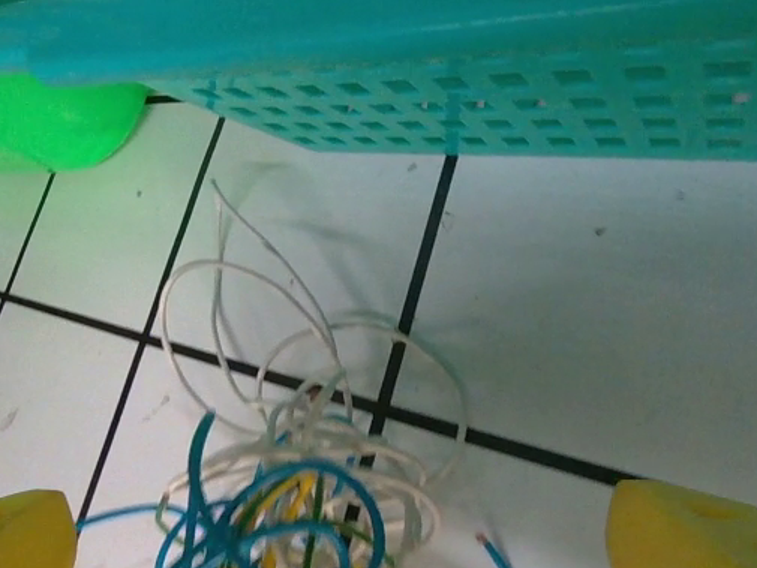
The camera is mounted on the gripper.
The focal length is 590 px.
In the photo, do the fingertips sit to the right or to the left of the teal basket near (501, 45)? Left
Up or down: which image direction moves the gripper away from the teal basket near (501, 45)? Down
